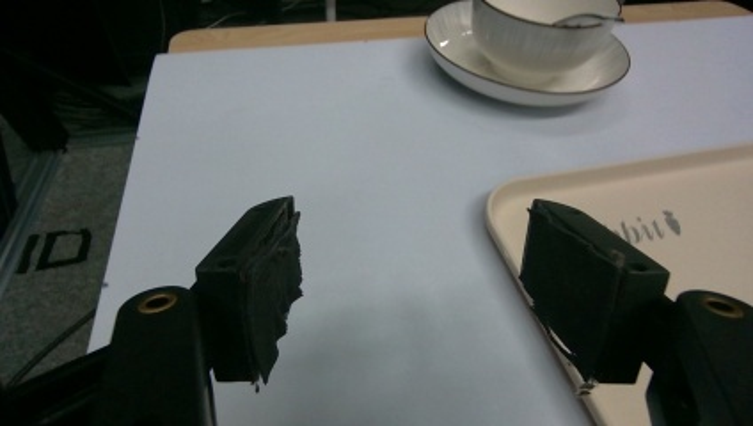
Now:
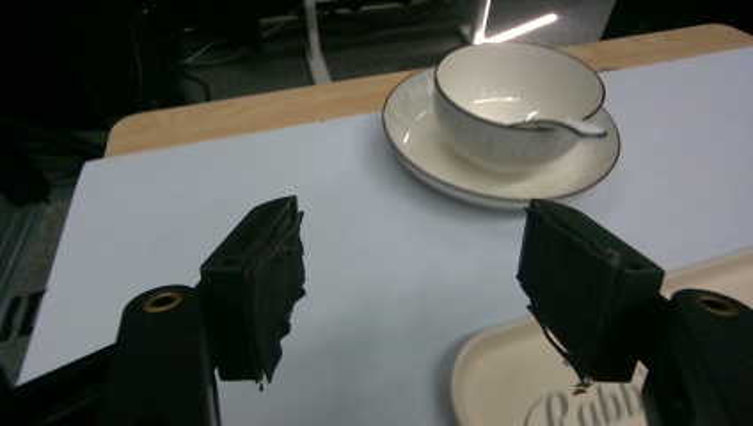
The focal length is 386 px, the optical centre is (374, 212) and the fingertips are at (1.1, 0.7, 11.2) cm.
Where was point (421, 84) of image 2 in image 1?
[456, 15]
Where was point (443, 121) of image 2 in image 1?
[480, 28]
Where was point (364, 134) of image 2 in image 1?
[404, 52]
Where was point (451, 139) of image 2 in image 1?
[486, 48]
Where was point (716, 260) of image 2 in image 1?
[714, 146]
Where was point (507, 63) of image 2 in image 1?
out of view
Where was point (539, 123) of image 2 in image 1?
[570, 20]
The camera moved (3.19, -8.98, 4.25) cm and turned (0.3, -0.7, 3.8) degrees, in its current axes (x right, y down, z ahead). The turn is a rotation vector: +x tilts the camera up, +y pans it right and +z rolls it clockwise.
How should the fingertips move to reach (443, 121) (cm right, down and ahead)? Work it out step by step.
In image 1: (480, 28)
Lens distortion: small
Corrected for the turn = (480, 28) rotated by (-0.3, 0.7, -3.8) degrees = (472, 23)
Parallax in y = 23 - 121 = -98 px
Pixels from centre = 23 - 212 = -189 px
Depth = (focal length * move down - pixels from centre * move ahead) / parallax = (386 * (-8.98) - (-189) * 4.25) / (-98) = (-3466.28 - (-803.25)) / (-98) = -2663.03 / (-98) = 27.2 cm
Right of the camera = (x - centre x) * depth / focal length = (443 - 374) * 27.2 / 386 = 4.9 cm
Down from the camera = (y - centre y) * depth / focal length = (121 - 212) * 27.2 / 386 = -6.4 cm
Offset = (right, down, depth) - fingertips = (4.9, -6.4, 27.2) - (1.1, 0.7, 11.2) = (3.8, -7.1, 16.0) cm
Between the fingers? no
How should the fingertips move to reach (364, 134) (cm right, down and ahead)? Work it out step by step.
In image 1: (404, 52)
Lens distortion: small
Corrected for the turn = (404, 52) rotated by (-0.3, 0.7, -3.8) degrees = (398, 52)
Parallax in y = 52 - 134 = -82 px
Pixels from centre = 52 - 212 = -160 px
Depth = (focal length * move down - pixels from centre * move ahead) / parallax = (386 * (-8.98) - (-160) * 4.25) / (-82) = (-3466.28 - (-680)) / (-82) = -2786.28 / (-82) = 34.0 cm
Right of the camera = (x - centre x) * depth / focal length = (364 - 374) * 34.0 / 386 = -0.9 cm
Down from the camera = (y - centre y) * depth / focal length = (134 - 212) * 34.0 / 386 = -6.9 cm
Offset = (right, down, depth) - fingertips = (-0.9, -6.9, 34.0) - (1.1, 0.7, 11.2) = (-2.0, -7.6, 22.8) cm
Between the fingers? no
